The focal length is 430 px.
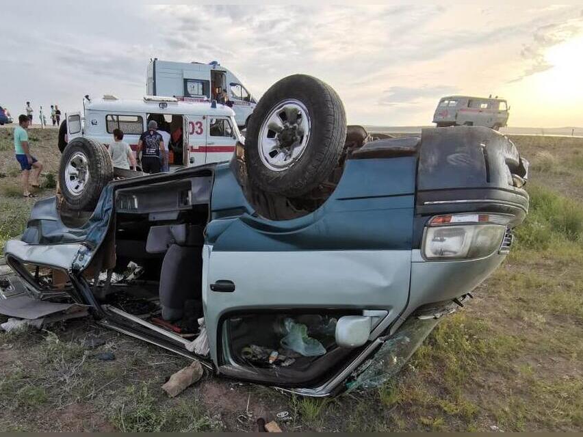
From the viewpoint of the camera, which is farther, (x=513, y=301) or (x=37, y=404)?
(x=513, y=301)

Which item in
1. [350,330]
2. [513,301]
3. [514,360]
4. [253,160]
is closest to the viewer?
[350,330]

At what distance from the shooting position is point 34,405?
100 inches

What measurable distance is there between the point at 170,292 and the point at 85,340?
911 millimetres

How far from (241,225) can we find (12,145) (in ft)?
63.8

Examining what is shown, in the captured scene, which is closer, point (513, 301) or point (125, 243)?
point (125, 243)

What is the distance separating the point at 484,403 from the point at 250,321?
162 cm

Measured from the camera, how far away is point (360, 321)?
2.03 meters

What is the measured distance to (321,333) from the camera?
2449mm

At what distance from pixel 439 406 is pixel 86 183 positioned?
3233 millimetres

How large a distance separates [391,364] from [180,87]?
1654 cm

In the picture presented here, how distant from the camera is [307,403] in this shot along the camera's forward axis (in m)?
2.46

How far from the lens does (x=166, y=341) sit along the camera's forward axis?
10.0ft

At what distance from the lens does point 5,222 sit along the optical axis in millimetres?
7491

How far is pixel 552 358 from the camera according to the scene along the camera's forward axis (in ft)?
11.3

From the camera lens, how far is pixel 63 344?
3290 mm

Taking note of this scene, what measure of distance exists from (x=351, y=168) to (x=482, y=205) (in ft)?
2.07

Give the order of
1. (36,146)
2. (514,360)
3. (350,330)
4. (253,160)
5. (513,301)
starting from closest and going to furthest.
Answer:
(350,330) < (253,160) < (514,360) < (513,301) < (36,146)

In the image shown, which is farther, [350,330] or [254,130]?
[254,130]

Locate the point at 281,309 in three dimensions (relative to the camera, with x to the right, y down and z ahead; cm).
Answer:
(-5, 48, 227)

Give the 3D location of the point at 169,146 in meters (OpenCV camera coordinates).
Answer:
(-3.29, -1.96, 11.44)

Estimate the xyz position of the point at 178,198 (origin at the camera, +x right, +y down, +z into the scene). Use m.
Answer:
(-0.80, -0.14, 3.00)

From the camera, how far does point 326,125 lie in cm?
220
